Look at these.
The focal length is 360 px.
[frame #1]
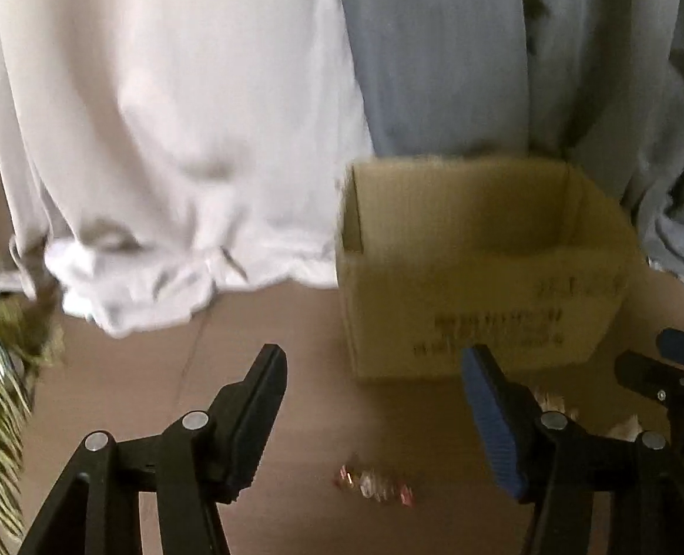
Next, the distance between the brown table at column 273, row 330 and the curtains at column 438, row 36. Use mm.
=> 336 mm
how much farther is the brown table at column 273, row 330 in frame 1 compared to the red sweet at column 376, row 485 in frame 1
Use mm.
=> 149 mm
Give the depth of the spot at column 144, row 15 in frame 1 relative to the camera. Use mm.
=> 225 mm
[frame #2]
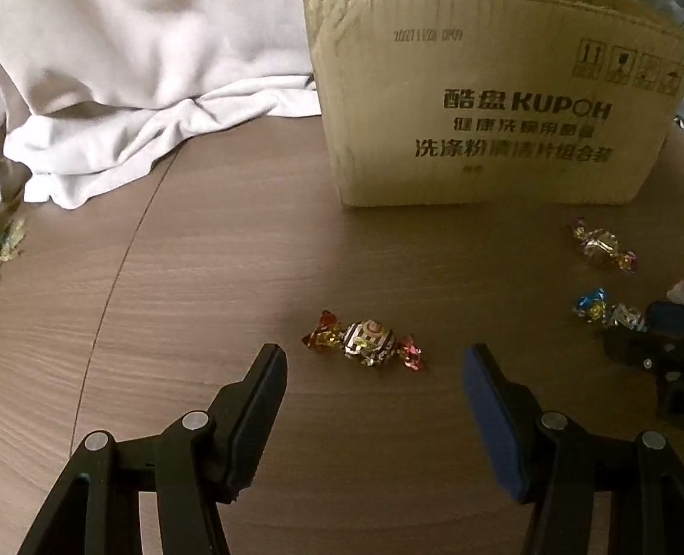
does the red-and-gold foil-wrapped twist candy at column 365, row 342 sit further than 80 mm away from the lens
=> yes
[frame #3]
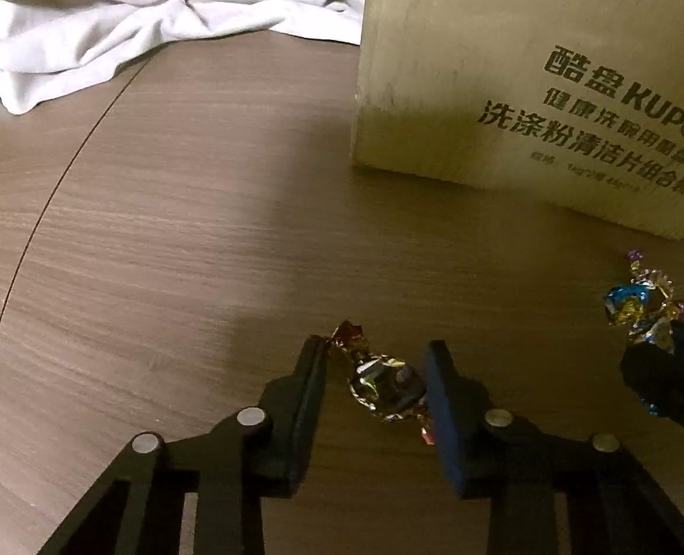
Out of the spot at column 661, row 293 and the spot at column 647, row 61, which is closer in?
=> the spot at column 647, row 61
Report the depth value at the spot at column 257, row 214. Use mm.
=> 163 mm
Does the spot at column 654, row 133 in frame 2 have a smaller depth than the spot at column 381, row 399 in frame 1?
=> yes
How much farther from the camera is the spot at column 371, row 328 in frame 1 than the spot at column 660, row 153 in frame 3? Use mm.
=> 155 mm
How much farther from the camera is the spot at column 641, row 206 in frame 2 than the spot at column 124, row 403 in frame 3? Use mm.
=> 90 mm
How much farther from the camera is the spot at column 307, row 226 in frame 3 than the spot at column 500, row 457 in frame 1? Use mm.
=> 91 mm
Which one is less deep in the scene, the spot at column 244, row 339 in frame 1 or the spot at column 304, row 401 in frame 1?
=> the spot at column 304, row 401 in frame 1
